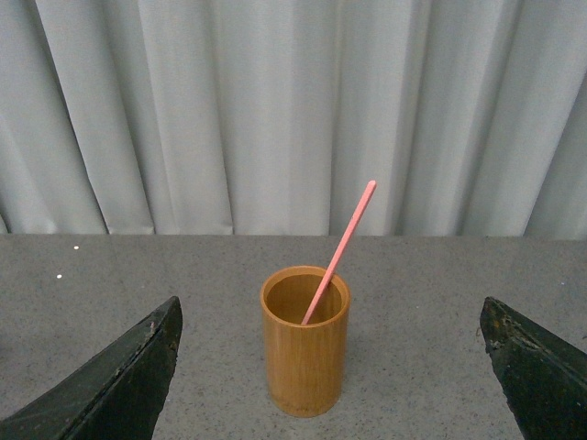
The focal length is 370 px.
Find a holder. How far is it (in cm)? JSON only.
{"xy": [304, 368], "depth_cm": 31.8}
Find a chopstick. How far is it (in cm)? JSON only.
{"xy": [339, 252], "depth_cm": 33.8}
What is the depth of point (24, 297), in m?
0.51
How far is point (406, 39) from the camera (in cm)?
48.2
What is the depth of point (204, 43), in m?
0.49
